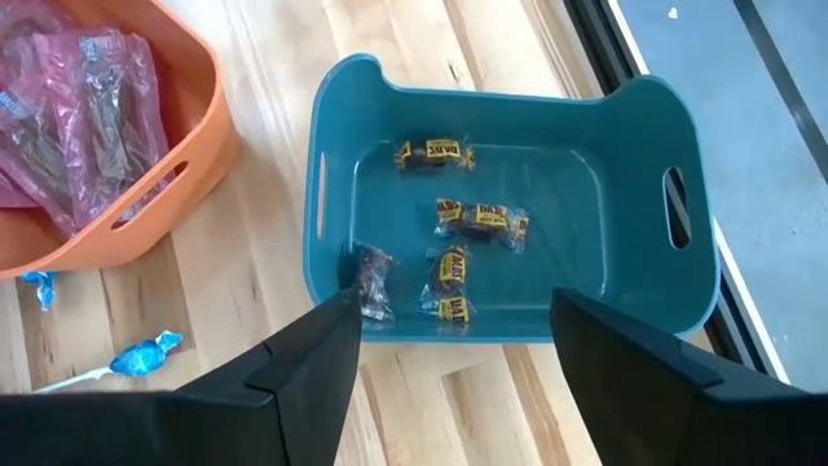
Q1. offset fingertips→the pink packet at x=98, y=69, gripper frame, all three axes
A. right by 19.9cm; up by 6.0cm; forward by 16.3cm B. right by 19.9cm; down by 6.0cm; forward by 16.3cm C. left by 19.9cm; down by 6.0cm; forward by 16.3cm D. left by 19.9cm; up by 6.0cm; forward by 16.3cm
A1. D

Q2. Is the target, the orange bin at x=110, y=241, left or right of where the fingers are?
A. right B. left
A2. B

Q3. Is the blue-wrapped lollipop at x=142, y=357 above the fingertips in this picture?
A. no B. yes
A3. A

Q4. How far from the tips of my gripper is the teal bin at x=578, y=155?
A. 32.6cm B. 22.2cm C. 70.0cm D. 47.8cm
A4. B

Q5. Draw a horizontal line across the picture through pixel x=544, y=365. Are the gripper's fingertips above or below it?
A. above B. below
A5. A

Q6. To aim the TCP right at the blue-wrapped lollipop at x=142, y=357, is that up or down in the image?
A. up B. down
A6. B

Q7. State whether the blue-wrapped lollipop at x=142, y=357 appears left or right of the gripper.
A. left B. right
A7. A

